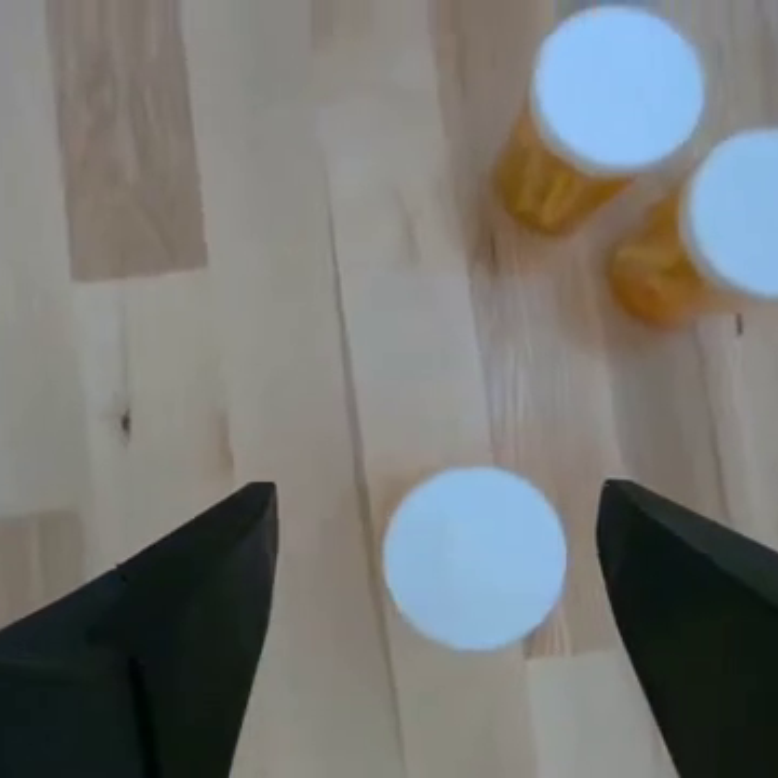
<question>From this photo, how wide is the white cap at column 476, row 532? Measure in centimetres.</question>
<answer>approx. 4.5 centimeters</answer>
<question>So how far is the white cap at column 476, row 532 from the bottle at column 610, row 117? Measure in centimetres.</question>
<answer>approx. 11.2 centimeters</answer>
